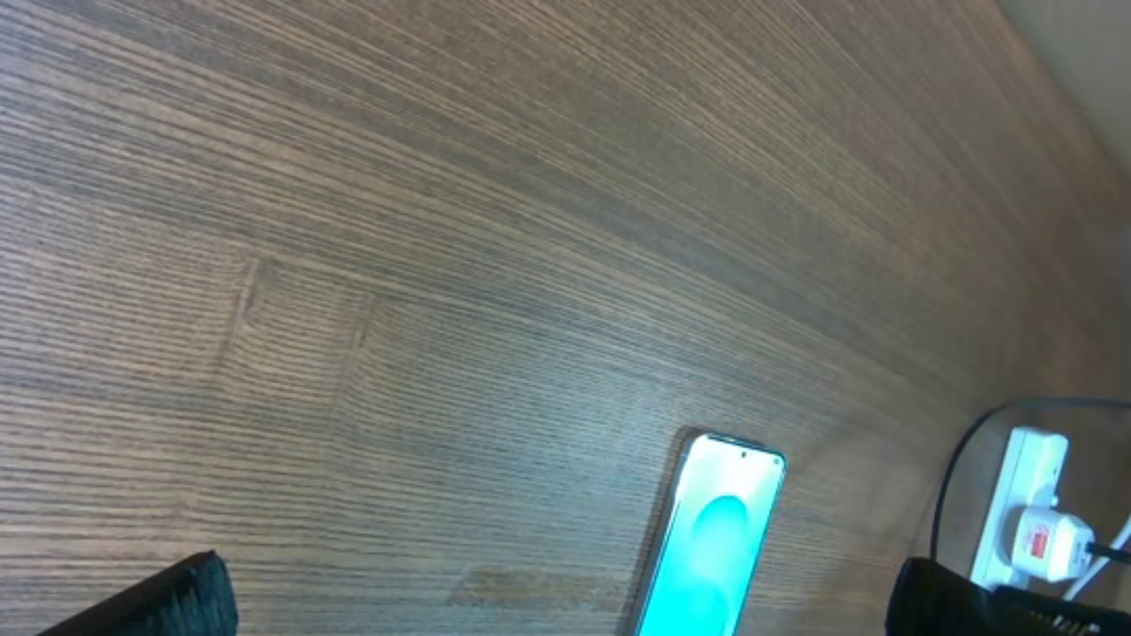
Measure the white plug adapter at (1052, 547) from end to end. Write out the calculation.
Real span: about 5.0 cm
Edges: (1042, 579), (1064, 513)
Apparent span = sqrt((1064 - 1042)^2 + (579 - 513)^2) = 70 px
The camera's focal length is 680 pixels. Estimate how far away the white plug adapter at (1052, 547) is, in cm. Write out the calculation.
Depth = focal length * real span / apparent span = 680 * 5.0 / 70 = 48.6 cm
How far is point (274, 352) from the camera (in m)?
0.208
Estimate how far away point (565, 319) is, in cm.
26.7
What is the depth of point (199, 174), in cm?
19.0
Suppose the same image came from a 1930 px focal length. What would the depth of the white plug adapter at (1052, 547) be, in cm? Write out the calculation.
Depth = focal length * real span / apparent span = 1930 * 5.0 / 70 = 137.9 cm
